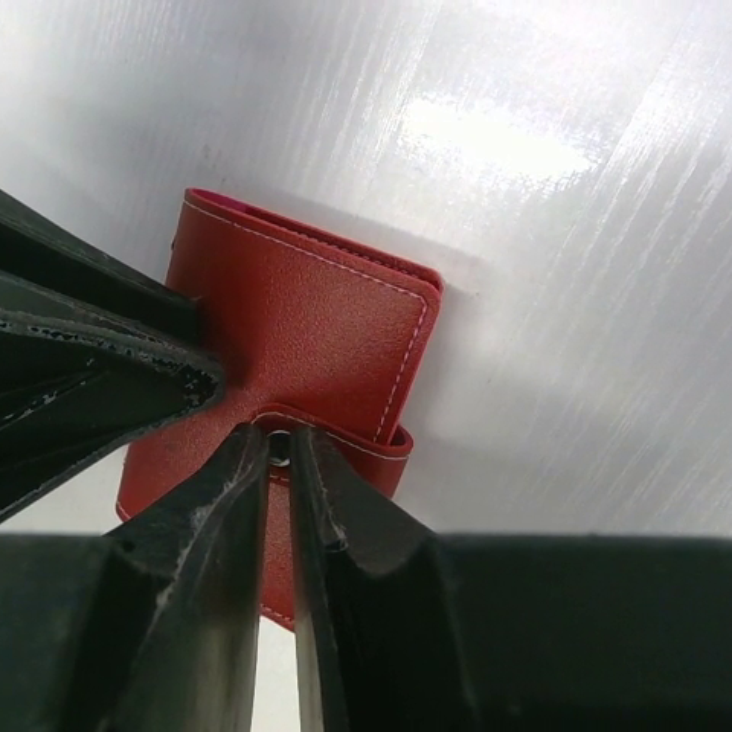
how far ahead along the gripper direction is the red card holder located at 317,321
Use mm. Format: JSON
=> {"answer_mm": 20}
